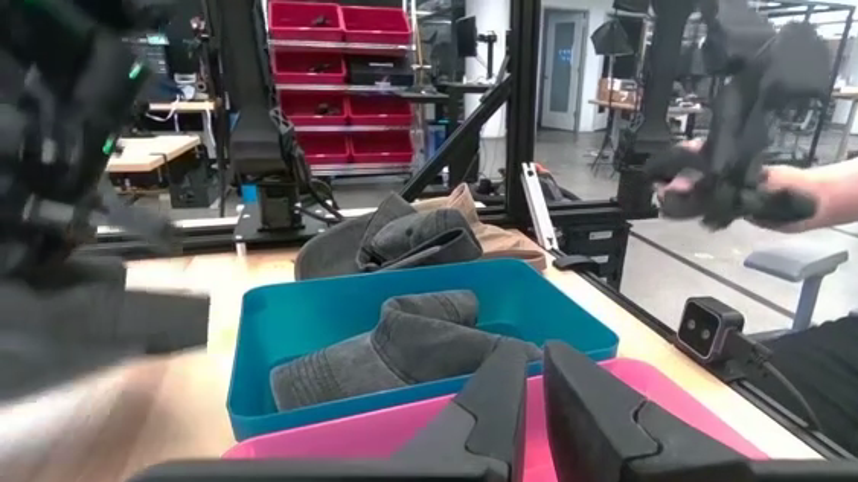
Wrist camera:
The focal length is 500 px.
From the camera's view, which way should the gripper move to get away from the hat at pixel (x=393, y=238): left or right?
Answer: Right
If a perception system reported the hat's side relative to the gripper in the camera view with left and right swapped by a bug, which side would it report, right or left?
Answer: Right
